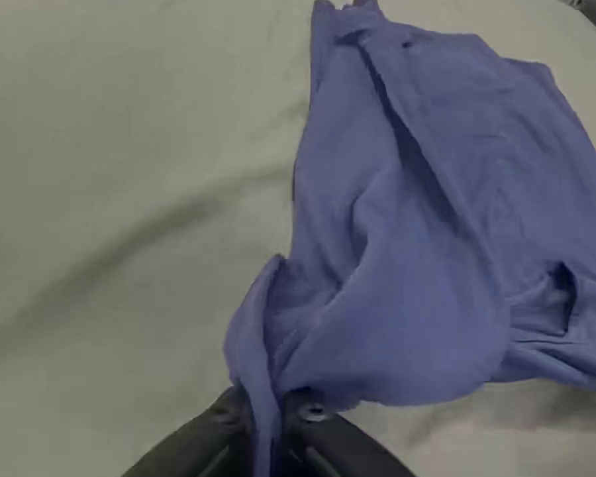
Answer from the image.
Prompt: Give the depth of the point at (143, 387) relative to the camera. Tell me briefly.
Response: About 166 millimeters.

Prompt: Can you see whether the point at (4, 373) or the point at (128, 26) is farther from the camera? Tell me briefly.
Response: The point at (128, 26) sits farther back.

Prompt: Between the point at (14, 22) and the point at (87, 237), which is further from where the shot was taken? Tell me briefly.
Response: The point at (14, 22) is farther.

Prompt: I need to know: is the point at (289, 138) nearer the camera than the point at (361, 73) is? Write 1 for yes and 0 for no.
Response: 1

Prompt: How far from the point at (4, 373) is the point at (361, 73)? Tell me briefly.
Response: I get 355 millimeters.

